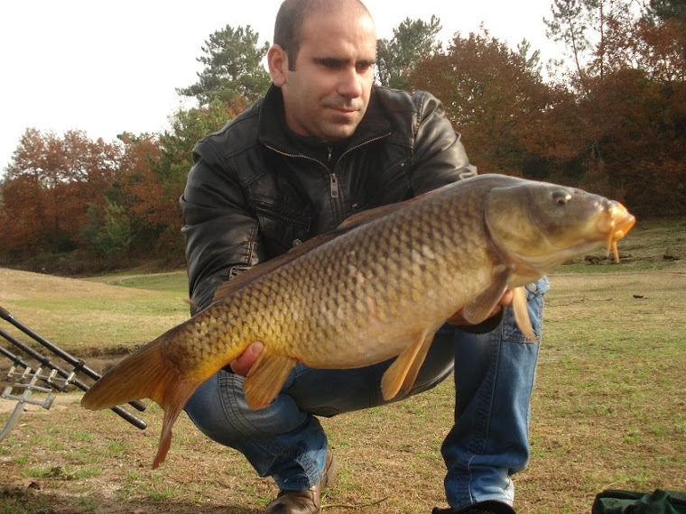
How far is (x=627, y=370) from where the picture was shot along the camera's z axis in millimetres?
3400

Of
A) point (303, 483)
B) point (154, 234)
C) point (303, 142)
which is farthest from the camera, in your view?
point (154, 234)

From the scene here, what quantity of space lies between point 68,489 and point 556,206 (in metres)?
1.77

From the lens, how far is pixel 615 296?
695cm

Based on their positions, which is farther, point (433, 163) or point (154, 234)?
point (154, 234)

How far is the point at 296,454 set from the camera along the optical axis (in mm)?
2236

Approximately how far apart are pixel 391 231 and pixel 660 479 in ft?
3.85

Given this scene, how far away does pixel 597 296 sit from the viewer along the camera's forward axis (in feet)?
23.3

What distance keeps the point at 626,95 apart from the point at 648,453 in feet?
64.4

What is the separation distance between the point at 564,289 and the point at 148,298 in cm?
675

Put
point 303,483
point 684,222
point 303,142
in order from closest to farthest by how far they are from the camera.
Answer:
point 303,483 < point 303,142 < point 684,222

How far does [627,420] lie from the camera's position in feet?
8.71

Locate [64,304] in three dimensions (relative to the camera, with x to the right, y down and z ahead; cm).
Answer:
(-406, 69, 1044)

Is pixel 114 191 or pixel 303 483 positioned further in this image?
pixel 114 191

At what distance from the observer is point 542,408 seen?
9.71 ft

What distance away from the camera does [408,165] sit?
2.52 m

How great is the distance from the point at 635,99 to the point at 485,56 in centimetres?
598

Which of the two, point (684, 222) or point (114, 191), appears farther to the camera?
point (114, 191)

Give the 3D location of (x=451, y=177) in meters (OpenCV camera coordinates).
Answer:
(0.37, -0.27, 2.42)

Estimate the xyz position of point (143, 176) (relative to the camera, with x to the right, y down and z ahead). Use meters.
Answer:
(-10.20, -4.12, 36.47)

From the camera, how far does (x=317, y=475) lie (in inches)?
87.2

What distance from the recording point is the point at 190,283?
245 cm

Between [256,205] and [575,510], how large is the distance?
54.9 inches
